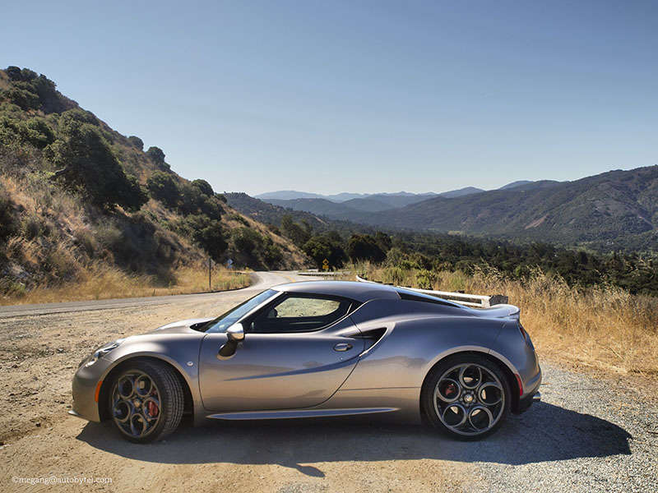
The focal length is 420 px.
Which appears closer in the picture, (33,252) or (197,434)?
(197,434)

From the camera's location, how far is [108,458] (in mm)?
3199

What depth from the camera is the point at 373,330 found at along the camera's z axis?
3.62 metres

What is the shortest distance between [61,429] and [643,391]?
5.96 metres

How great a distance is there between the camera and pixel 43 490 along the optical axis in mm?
2762

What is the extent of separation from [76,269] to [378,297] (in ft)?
62.1

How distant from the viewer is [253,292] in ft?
75.7

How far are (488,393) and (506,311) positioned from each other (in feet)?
2.89

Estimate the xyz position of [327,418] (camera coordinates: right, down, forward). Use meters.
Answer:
(-0.01, 1.40, 3.43)

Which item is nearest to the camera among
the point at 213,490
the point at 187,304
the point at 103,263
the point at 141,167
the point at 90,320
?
the point at 213,490

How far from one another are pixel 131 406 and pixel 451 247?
208 ft

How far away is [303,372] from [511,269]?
14.4 meters

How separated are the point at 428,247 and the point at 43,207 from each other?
5746 cm

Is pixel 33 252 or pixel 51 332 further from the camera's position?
pixel 33 252

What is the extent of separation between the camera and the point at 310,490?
107 inches

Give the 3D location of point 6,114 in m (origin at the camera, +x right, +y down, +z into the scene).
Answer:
(-29.72, -12.15, 38.88)

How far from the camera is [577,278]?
1299 cm

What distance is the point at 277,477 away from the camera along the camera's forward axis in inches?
114

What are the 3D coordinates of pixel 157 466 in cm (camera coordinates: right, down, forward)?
(-124, 160, 306)

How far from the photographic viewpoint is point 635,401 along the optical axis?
4.42 m

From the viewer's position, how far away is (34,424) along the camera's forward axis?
150 inches

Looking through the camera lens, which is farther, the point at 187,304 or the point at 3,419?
the point at 187,304

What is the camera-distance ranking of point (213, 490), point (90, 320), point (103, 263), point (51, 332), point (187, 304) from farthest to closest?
point (103, 263) → point (187, 304) → point (90, 320) → point (51, 332) → point (213, 490)
